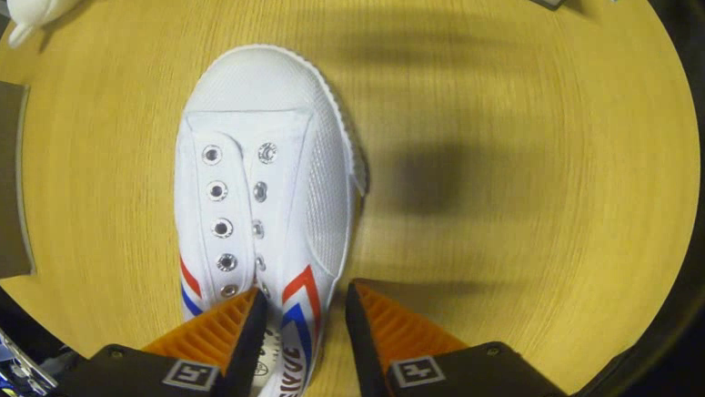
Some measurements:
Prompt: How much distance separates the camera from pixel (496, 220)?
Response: 16.4 centimetres

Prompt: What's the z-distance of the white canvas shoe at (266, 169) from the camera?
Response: 12.8 centimetres

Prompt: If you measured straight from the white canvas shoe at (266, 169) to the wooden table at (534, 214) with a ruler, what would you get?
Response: 16.0 centimetres

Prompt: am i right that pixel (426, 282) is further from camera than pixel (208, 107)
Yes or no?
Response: yes

